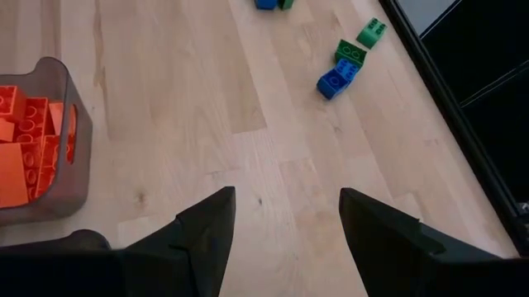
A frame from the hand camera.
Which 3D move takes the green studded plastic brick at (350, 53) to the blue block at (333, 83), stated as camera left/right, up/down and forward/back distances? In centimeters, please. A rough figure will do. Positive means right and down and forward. -4, +6, -4
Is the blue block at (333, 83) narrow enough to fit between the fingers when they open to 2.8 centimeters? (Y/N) N.
